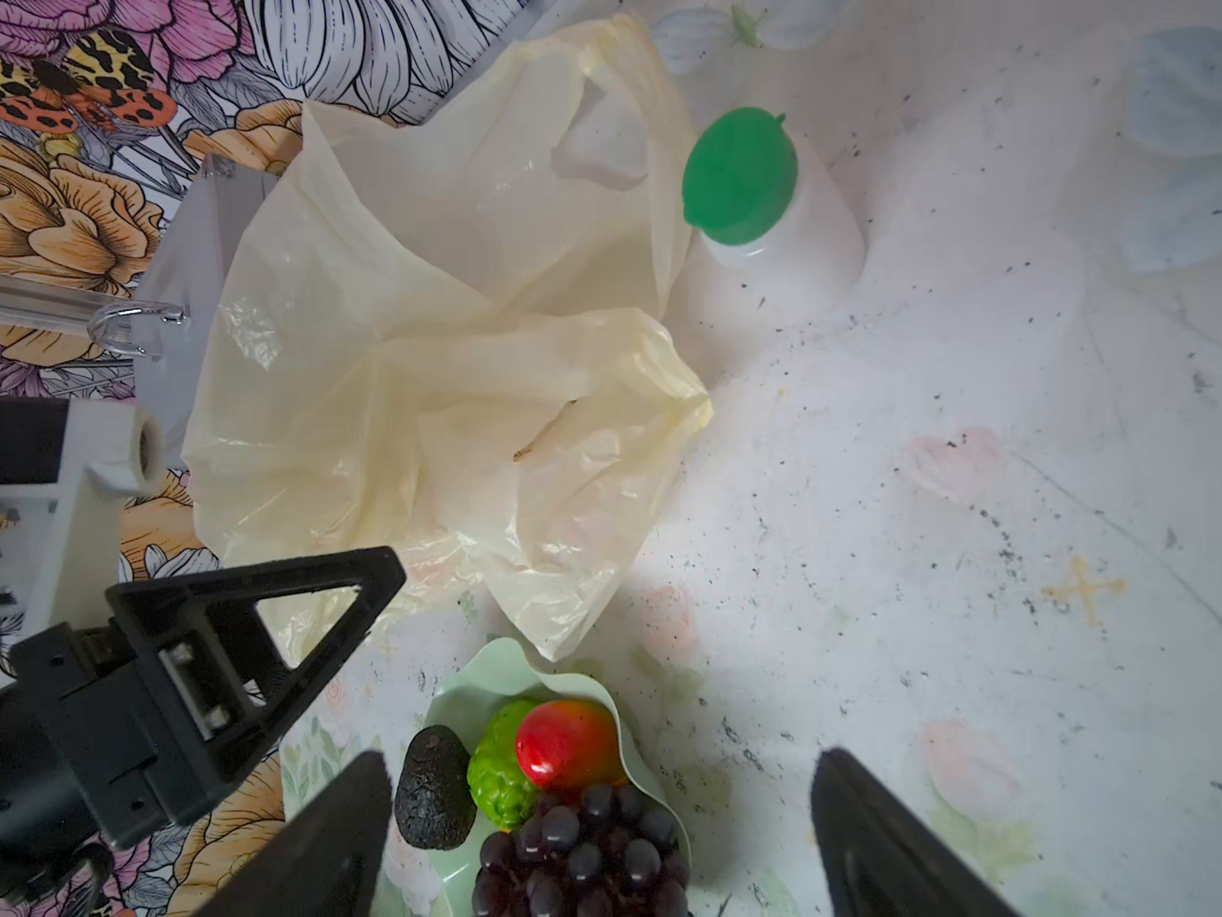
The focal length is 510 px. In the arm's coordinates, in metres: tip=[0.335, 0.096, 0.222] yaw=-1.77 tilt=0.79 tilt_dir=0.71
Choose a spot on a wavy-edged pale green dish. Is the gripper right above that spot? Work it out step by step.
Wavy-edged pale green dish: pixel (501, 676)
Where the gripper would land: (855, 584)
Error right in the image ≈ -0.216 m
Error up in the image ≈ -0.077 m
Image right, in the arm's axes = (cos(yaw), sin(yaw)) = (cos(-1.77), sin(-1.77)) = (-0.198, -0.980)
Image up, in the arm's axes = (-sin(yaw), cos(yaw)) = (0.980, -0.198)
Move = error right * image right + error up * image up = -0.216 * (-0.198, -0.980) + (-0.077) * (0.980, -0.198) = (-0.033, 0.227) m
Goal = tip + move = (0.335, 0.096) + (-0.033, 0.227) = (0.302, 0.323) m
Distance to move = sqrt((-0.033)^2 + 0.227^2) = 0.229 m
Lined up (within 0.02 m)? 0.229 >= 0.02, so no
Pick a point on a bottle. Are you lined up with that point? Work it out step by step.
Bottle: pixel (771, 215)
Where the gripper would land: (855, 584)
Error right in the image ≈ -0.008 m
Error up in the image ≈ 0.140 m
Image right, in the arm's axes = (cos(yaw), sin(yaw)) = (cos(-1.77), sin(-1.77)) = (-0.198, -0.980)
Image up, in the arm's axes = (-sin(yaw), cos(yaw)) = (0.980, -0.198)
Move = error right * image right + error up * image up = -0.008 * (-0.198, -0.980) + 0.140 * (0.980, -0.198) = (0.139, -0.020) m
Goal = tip + move = (0.335, 0.096) + (0.139, -0.020) = (0.474, 0.076) m
Distance to move = sqrt(0.139^2 + (-0.020)^2) = 0.140 m
Lined up (within 0.02 m)? 0.140 >= 0.02, so no
